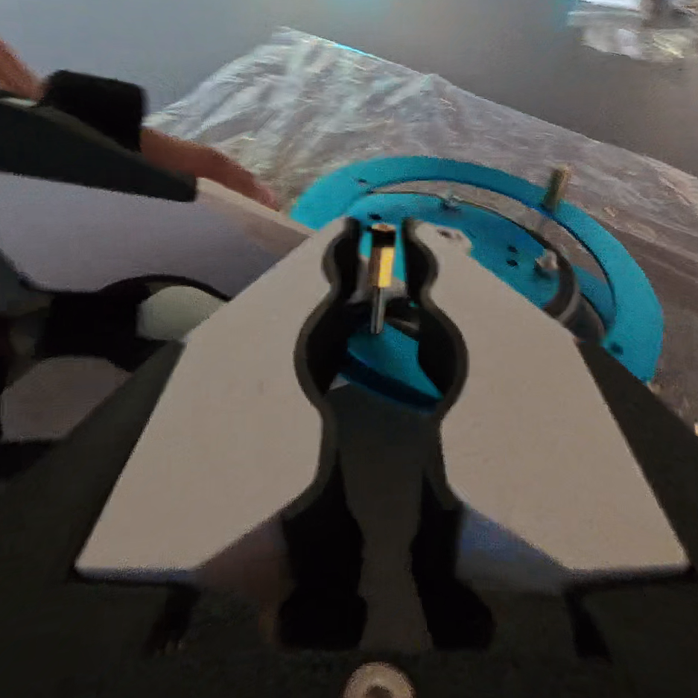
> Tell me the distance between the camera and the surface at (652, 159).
26.7 centimeters.
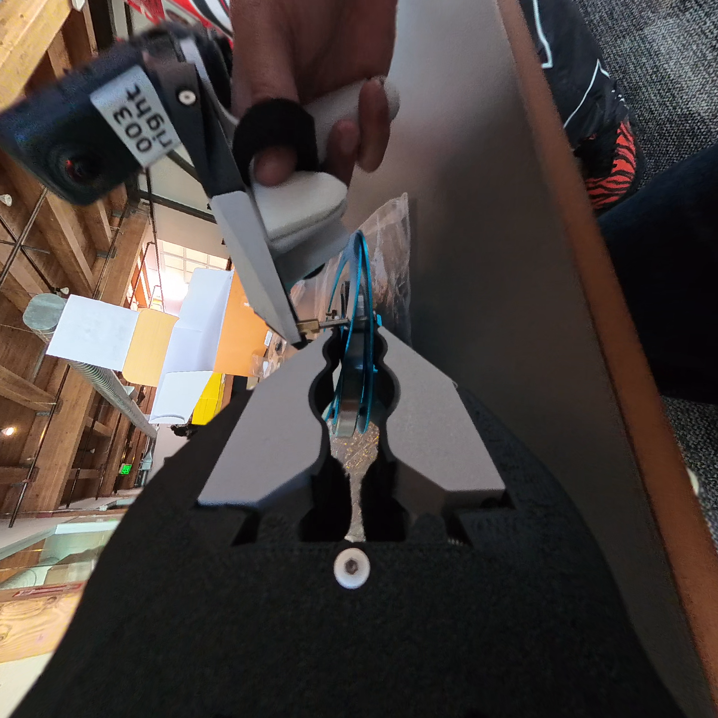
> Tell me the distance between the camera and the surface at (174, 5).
58.1 centimeters.
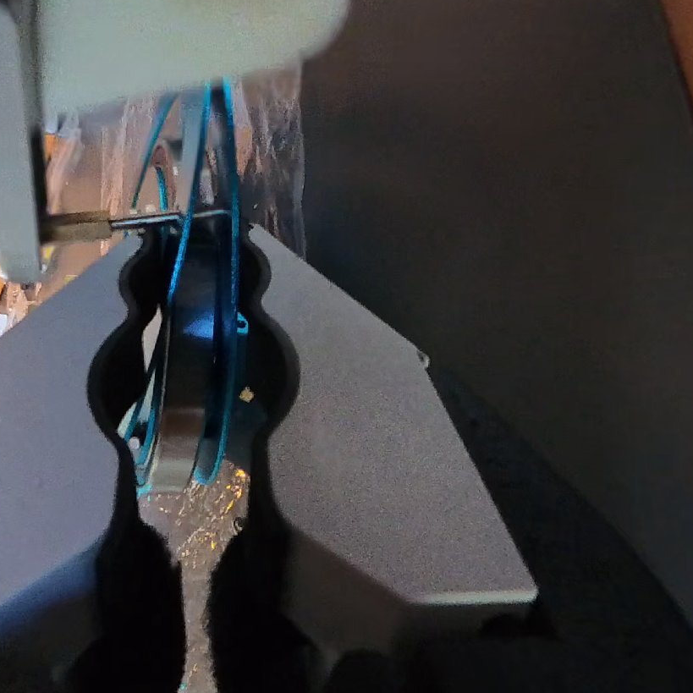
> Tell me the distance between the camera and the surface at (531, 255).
12.4 centimeters.
